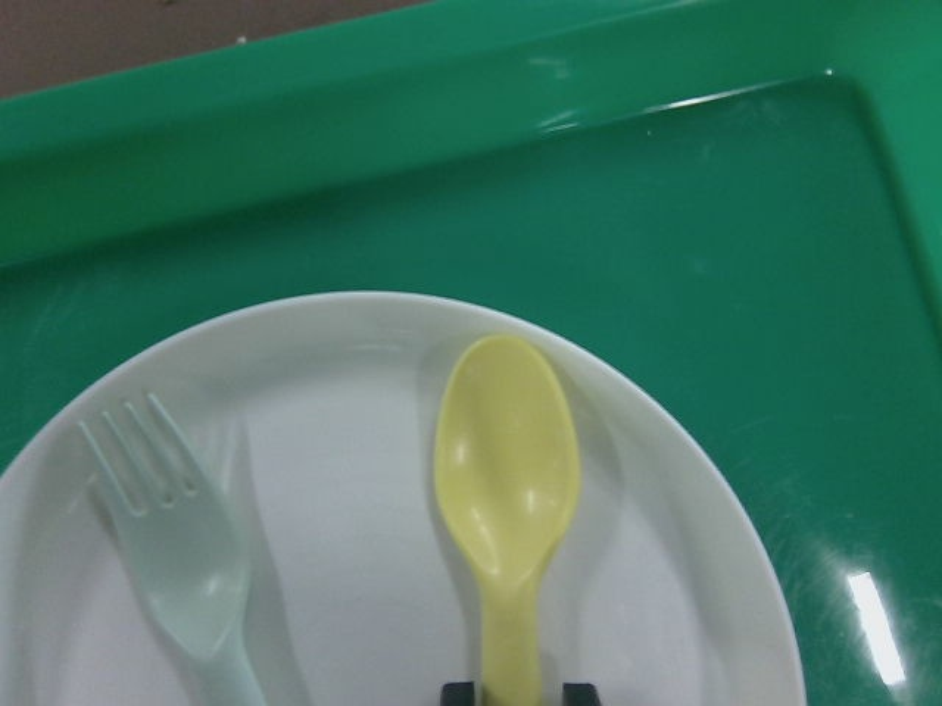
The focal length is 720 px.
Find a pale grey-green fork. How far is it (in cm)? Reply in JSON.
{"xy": [177, 559], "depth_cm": 16.4}
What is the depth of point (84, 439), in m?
0.159
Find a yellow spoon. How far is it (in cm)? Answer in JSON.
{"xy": [508, 471], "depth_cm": 16.7}
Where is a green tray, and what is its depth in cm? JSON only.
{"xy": [707, 221], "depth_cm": 18.9}
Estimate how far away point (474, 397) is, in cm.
16.9
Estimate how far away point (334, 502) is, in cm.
17.2
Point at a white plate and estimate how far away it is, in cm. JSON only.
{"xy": [339, 440], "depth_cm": 17.3}
